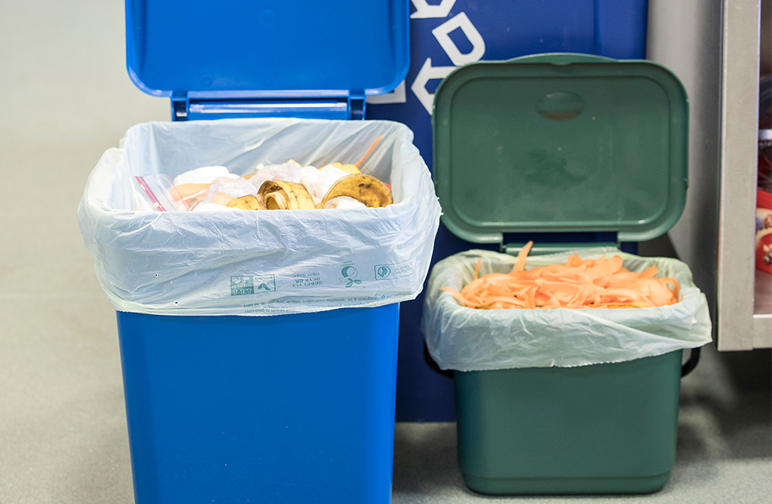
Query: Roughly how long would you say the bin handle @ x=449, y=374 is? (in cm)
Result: 28.5 cm
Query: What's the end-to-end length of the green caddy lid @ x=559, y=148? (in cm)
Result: 27.8 cm
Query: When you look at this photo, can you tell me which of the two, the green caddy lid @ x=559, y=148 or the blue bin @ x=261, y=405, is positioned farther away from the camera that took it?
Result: the green caddy lid
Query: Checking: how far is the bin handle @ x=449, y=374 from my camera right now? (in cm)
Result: 110.7 cm
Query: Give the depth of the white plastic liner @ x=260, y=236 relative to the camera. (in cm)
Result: 82.0 cm
